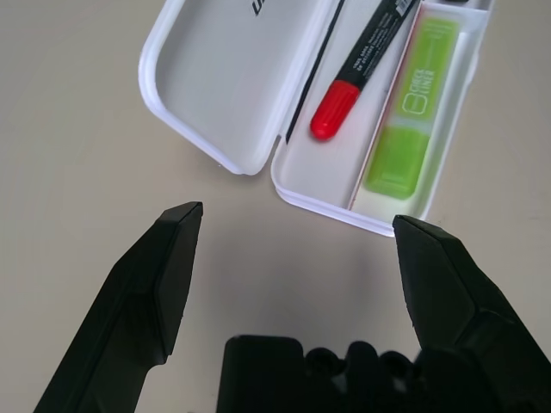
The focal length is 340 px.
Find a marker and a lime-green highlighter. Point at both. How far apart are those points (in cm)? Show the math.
Marker: at (353, 77), depth ≈ 19.3 cm
Lime-green highlighter: at (394, 165), depth ≈ 18.1 cm
Offset across the image ≈ 5.5 cm
Depth offset = 19.3 - 18.1 = 1.2 cm
Distance = √(offset across the image² + depth offset²) = √(5.5² + 1.2²) = 5.6 cm
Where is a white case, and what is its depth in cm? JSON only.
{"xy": [226, 69], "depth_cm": 15.8}
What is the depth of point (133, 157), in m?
0.225
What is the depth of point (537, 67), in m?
0.187
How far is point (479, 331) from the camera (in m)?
0.076
